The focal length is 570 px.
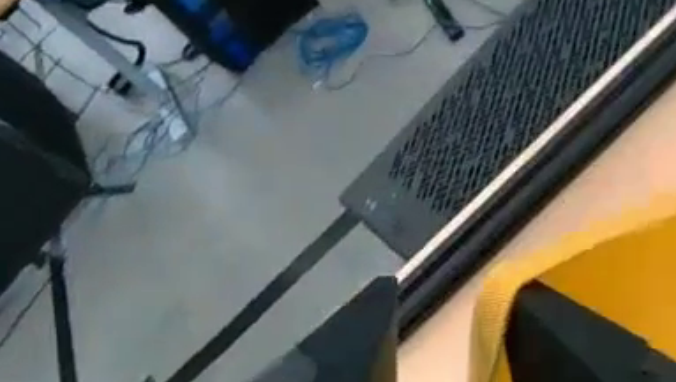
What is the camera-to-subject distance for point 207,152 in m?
2.205

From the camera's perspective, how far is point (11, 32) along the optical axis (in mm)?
3789

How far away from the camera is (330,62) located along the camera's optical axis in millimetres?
2048

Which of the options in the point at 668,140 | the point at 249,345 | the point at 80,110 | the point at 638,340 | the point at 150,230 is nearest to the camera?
the point at 638,340

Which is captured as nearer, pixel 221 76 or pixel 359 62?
pixel 359 62

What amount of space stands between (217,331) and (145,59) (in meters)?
1.723

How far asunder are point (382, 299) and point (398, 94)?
1.691 m

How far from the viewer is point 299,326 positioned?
1471mm

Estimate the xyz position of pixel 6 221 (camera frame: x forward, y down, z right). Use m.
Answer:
(2.338, 0.121, -1.269)

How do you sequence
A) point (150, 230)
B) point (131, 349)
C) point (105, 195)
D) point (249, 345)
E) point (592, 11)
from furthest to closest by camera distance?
point (105, 195) → point (150, 230) → point (131, 349) → point (249, 345) → point (592, 11)

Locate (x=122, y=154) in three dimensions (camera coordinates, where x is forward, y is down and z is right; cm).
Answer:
(255.6, -15.3, -91.0)

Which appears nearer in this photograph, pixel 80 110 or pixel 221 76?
pixel 221 76

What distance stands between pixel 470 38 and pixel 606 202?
147.7 centimetres

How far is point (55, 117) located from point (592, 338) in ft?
10.174

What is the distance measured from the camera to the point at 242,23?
2282 millimetres

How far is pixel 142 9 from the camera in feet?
7.430

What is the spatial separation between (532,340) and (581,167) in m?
0.271

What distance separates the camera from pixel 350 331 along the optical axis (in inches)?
3.11

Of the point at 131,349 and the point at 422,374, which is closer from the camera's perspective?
the point at 422,374

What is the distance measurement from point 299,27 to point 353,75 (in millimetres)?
508

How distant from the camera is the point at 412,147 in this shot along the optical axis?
73.9 cm

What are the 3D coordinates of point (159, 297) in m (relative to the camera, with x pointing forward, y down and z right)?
(1.872, 0.340, -0.558)

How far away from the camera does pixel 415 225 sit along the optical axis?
2.178 ft
